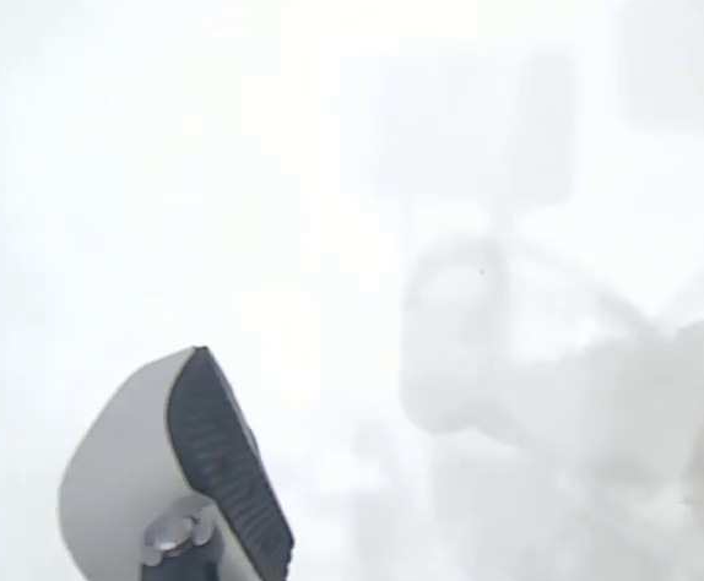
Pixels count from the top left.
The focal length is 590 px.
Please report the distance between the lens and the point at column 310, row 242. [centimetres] 20.6 cm
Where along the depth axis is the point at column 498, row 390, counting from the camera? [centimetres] 18.3 cm
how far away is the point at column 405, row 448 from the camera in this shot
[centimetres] 19.8 cm
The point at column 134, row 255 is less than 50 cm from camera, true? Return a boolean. true
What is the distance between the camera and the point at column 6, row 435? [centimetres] 26.3 cm
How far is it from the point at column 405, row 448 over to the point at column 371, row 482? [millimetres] 19 mm
